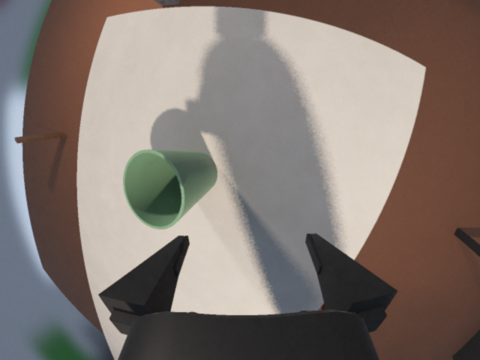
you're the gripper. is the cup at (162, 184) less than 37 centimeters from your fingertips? yep
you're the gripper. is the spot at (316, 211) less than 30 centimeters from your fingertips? yep
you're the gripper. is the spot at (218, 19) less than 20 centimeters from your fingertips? nope
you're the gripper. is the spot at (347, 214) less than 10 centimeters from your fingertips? nope
